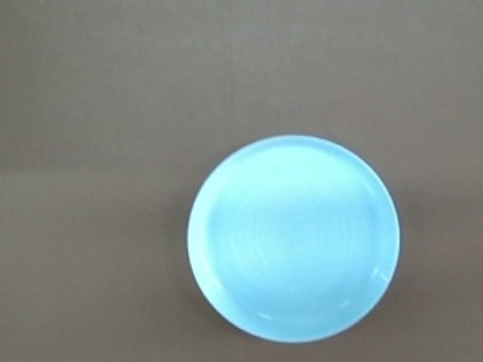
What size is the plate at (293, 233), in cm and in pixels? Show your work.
True size ≈ 18.5 cm
Edge pixels: (187, 239), (398, 239)
Apparent size = 398 - 187 = 211 px
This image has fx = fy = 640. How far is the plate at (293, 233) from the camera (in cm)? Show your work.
Depth = focal length × true size / apparent size = 640 × 18.5 / 211 = 56.1 cm
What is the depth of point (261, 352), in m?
0.595
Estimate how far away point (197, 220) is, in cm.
55.7
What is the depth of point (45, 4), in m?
0.526
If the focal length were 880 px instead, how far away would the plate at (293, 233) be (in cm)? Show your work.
Depth = focal length × true size / apparent size = 880 × 18.5 / 211 = 77.2 cm
